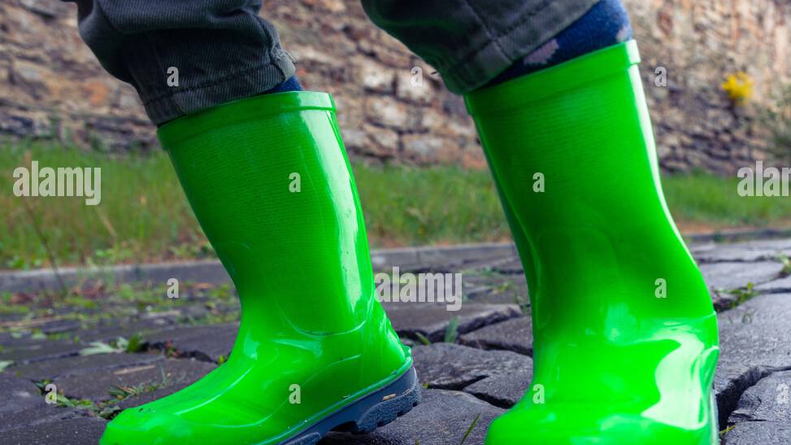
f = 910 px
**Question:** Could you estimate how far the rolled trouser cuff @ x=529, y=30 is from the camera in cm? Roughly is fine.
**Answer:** Depth: 37 cm.

